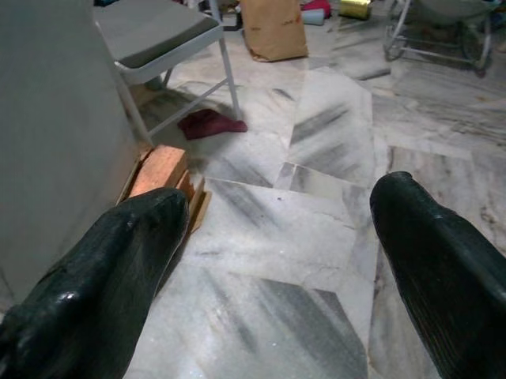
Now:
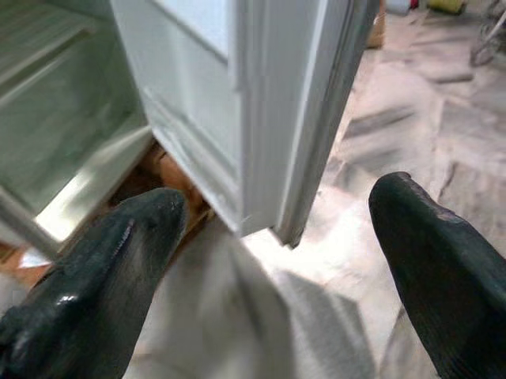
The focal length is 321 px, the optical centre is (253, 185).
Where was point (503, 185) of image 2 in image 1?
[435, 159]
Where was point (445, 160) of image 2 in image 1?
[384, 147]
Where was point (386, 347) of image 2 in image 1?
[369, 327]
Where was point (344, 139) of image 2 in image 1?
[291, 144]
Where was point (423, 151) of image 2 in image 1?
[363, 142]
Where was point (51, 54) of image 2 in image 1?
out of view
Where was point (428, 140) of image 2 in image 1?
[366, 131]
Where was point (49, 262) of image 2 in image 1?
hidden
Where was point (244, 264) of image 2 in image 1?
[222, 282]
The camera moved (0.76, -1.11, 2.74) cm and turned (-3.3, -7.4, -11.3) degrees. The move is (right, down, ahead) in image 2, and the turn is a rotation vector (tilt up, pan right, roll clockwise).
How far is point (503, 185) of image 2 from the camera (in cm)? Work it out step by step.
Same point in image 1: (435, 159)
Lens distortion: small
Corrected for the turn = (435, 159) rotated by (3.3, 7.4, 11.3) degrees = (499, 181)
Shift in x = 499 - 503 = -4 px, too small to triangulate
Depth by eye ≈ 102.6 cm
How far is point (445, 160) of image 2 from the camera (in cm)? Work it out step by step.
Same point in image 1: (384, 147)
Lens distortion: small
Corrected for the turn = (384, 147) rotated by (3.3, 7.4, 11.3) degrees = (443, 158)
Shift in x = 443 - 445 = -2 px, too small to triangulate
Depth by eye ≈ 107.9 cm
